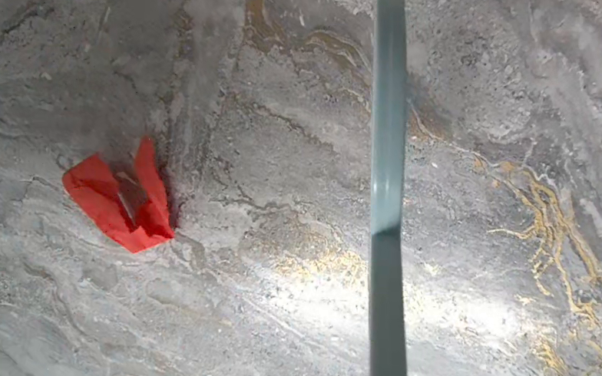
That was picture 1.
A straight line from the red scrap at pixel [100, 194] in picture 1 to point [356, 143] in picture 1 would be 0.163 meters long.
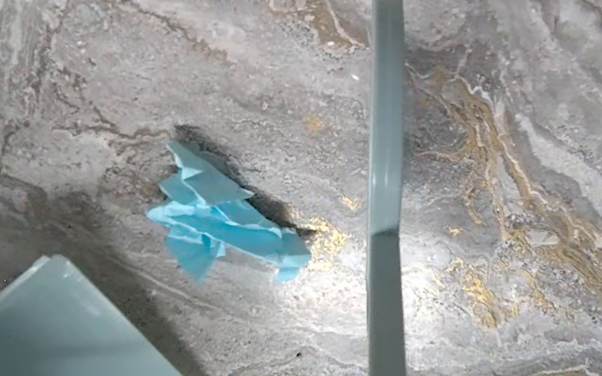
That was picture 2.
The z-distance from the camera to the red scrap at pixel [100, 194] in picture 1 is 0.342 meters.
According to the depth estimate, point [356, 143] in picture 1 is 0.286 meters from the camera.
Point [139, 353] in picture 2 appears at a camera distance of 0.284 meters.
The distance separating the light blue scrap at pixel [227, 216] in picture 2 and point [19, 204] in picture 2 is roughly 0.108 meters.
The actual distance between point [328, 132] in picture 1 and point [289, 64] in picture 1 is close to 0.041 meters.
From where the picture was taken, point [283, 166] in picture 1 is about 0.310 meters away.
